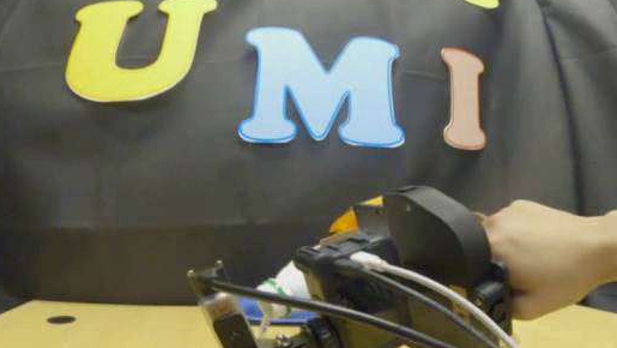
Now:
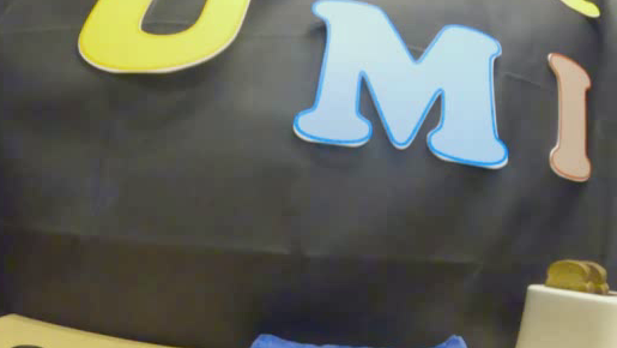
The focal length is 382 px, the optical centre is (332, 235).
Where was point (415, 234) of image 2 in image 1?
[336, 202]
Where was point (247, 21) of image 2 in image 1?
[198, 51]
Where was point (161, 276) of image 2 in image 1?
[153, 250]
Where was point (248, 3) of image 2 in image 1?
[197, 36]
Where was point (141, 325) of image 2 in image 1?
[142, 290]
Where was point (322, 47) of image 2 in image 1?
[256, 68]
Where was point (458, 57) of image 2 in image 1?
[362, 63]
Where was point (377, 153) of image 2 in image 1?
[302, 145]
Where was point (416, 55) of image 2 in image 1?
[327, 67]
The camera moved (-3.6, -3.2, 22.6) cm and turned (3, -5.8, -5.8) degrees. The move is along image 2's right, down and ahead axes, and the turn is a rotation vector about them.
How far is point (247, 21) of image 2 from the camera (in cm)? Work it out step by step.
Match in image 1: (198, 51)
Lens distortion: too large to triangulate
Depth by eye ≈ 56.9 cm
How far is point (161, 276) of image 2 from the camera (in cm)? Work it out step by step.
Match in image 1: (153, 250)
Lens distortion: too large to triangulate
Depth by eye ≈ 56.3 cm
